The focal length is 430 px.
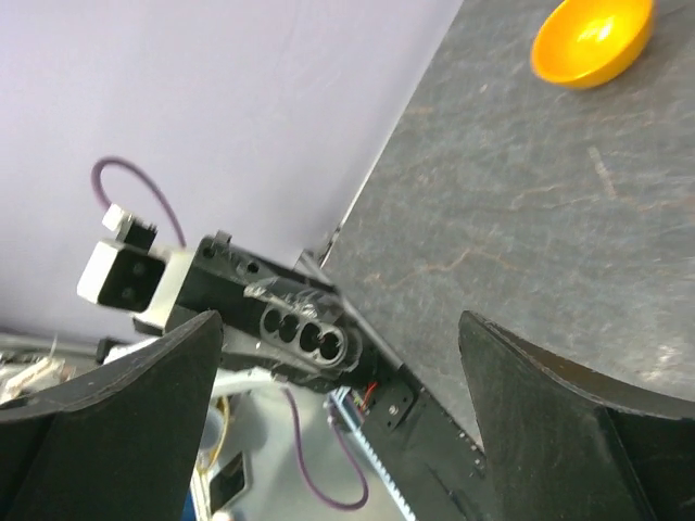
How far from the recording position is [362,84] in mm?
750

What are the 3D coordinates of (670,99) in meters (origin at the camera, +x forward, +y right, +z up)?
(0.402, 0.311, 0.155)

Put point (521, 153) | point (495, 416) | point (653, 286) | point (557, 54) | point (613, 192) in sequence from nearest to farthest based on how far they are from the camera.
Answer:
point (495, 416) < point (653, 286) < point (613, 192) < point (557, 54) < point (521, 153)

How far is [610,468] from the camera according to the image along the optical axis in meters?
0.065

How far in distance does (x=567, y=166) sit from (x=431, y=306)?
9.05 inches

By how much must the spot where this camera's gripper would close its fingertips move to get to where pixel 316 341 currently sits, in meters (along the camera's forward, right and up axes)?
(0.083, -0.014, -0.023)

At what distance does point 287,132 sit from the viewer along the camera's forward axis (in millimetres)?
730

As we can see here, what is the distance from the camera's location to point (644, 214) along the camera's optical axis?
391 millimetres

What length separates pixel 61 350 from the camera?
733 millimetres

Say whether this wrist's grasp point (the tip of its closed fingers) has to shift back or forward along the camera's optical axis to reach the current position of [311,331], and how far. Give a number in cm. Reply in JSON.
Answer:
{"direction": "forward", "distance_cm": 8.8}

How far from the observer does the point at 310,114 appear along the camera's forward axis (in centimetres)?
73.4

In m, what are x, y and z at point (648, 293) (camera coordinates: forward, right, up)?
(0.371, 0.268, -0.028)

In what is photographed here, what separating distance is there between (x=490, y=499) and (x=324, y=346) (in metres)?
0.320

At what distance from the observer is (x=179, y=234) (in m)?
0.721

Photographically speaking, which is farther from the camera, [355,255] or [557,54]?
[355,255]

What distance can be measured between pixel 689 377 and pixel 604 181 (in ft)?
0.647

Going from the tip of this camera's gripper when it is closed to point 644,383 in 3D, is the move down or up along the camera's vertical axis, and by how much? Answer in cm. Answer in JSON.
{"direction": "down", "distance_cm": 8.3}

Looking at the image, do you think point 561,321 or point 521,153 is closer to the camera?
point 561,321

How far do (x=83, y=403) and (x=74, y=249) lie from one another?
27.95 inches

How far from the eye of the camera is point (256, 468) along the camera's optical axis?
758 mm

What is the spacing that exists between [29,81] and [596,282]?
0.717 metres

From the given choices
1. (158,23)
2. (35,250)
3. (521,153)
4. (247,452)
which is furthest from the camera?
(247,452)

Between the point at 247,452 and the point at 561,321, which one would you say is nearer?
the point at 561,321

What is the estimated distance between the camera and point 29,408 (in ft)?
0.226

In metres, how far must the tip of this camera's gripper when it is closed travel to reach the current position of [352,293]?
0.546

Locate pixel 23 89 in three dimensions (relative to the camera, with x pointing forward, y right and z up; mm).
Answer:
(549, -421, 225)

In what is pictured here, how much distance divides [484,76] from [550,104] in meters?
0.130
